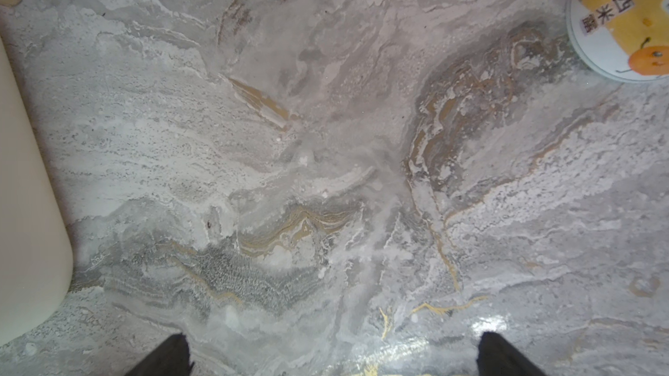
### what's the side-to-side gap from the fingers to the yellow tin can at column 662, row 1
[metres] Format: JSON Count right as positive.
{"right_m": 0.128}

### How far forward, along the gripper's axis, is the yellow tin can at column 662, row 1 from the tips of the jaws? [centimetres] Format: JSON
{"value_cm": 7.1}

